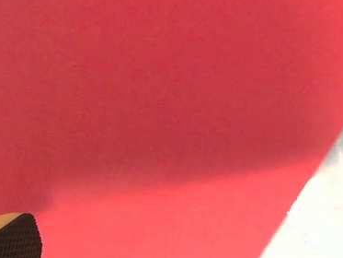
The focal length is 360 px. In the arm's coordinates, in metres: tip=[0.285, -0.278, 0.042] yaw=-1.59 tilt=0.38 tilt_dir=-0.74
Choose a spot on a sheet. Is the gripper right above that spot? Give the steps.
Sheet: at (152, 38)
Where the gripper would land: (195, 194)
Offset right in the picture ~ -0.012 m
Offset up in the picture ~ 0.049 m
Picture right, in the arm's axes = (cos(yaw), sin(yaw)) = (cos(-1.59), sin(-1.59)) = (-0.019, -1.000)
Picture up, in the arm's axes = (-sin(yaw), cos(yaw)) = (1.000, -0.019)
Move = offset right * picture right + offset up * picture up = -0.012 * (-0.019, -1.000) + 0.049 * (1.000, -0.019) = (0.049, 0.011) m
Goal = tip + move = (0.285, -0.278) + (0.049, 0.011) = (0.334, -0.267) m
Distance to move = sqrt(0.049**2 + 0.011**2) = 0.050 m
Lined up (within 0.02 m)? 0.050 >= 0.02, so no
